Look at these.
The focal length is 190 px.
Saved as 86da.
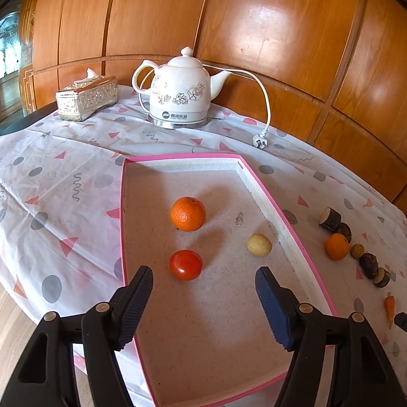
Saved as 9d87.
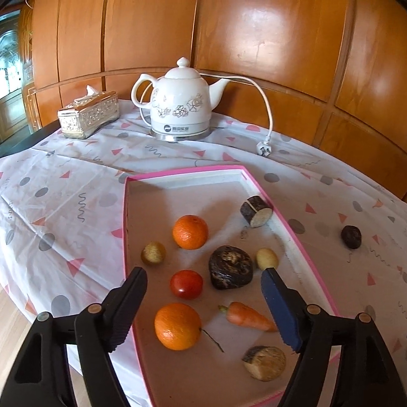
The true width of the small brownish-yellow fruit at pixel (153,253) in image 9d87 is 1.0 inches.
